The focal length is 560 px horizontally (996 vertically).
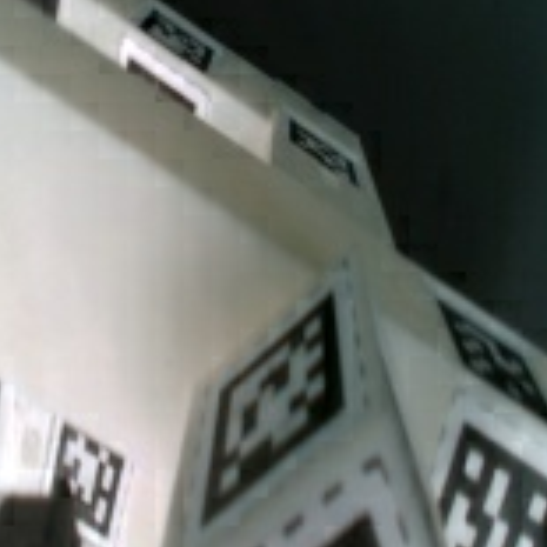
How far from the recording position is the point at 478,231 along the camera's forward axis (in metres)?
0.191

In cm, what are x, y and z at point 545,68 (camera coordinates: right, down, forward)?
(8.8, -3.7, 18.0)

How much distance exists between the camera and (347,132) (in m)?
0.182

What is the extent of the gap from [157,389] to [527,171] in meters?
0.143

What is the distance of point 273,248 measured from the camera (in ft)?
0.296

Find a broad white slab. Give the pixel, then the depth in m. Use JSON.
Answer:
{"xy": [86, 202], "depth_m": 0.089}

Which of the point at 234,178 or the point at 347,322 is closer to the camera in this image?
the point at 347,322

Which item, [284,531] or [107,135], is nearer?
[284,531]

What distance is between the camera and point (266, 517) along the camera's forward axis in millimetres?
62

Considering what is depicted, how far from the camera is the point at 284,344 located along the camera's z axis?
0.270 feet

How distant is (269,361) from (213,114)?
0.273 feet

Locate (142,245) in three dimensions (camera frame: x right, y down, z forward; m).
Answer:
(-0.021, -0.003, 0.090)

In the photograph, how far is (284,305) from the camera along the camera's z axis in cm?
9.1

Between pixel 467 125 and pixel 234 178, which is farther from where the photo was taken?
pixel 467 125

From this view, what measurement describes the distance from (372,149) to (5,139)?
125 millimetres

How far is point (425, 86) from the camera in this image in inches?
7.19

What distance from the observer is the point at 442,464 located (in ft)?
0.318
